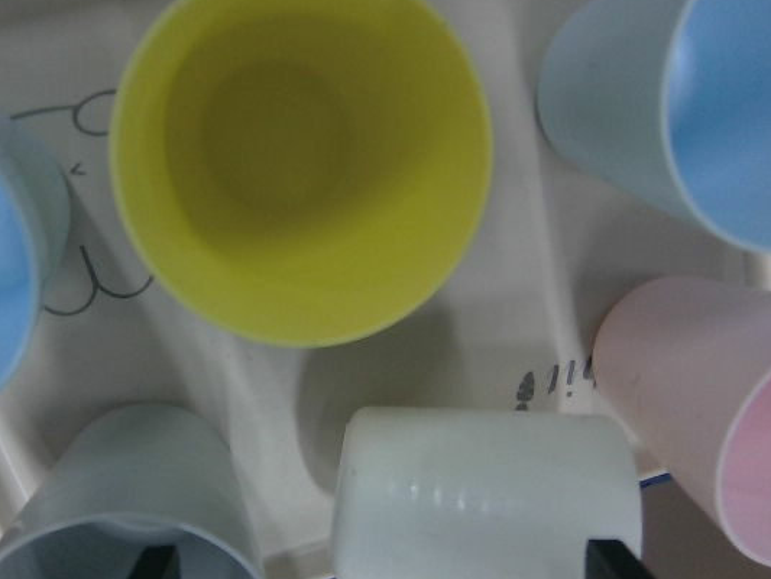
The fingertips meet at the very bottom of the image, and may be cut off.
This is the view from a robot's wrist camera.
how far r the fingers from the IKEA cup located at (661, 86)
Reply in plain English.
Distance is 0.121 meters.
